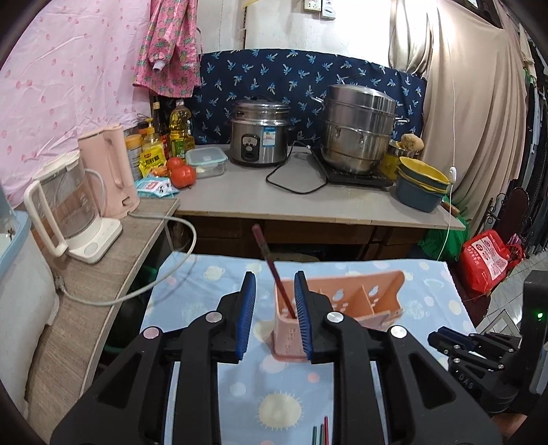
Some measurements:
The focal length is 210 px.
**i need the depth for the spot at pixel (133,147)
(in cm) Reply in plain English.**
The distance between the lens and the spot at pixel (133,147) is 61.1 centimeters.

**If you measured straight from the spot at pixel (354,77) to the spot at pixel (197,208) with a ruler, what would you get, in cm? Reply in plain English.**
From the spot at pixel (354,77) to the spot at pixel (197,208) it is 94.1 centimeters.

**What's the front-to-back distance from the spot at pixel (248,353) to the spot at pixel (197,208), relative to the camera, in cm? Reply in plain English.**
Compared with the spot at pixel (248,353), the spot at pixel (197,208) is farther from the lens by 27.5 centimeters.

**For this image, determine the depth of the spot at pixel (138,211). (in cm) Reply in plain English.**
The image puts the spot at pixel (138,211) at a depth of 49.4 centimeters.

